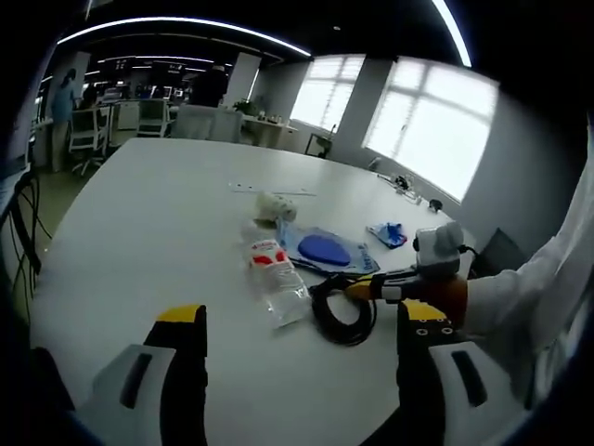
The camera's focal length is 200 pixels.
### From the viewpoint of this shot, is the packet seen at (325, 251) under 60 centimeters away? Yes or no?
yes

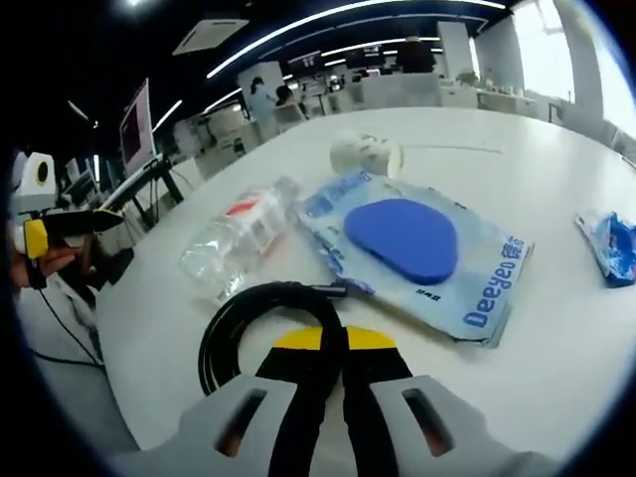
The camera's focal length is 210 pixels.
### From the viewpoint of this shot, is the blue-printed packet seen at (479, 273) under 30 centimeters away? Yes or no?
yes

